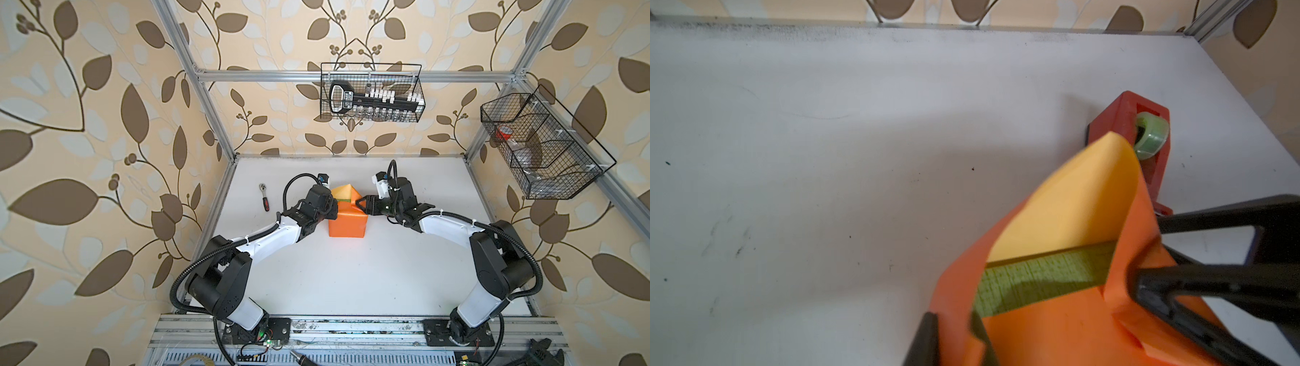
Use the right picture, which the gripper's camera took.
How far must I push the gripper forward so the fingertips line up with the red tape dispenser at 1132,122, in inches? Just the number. 8.0
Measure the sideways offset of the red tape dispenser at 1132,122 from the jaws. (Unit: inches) right: 7.9
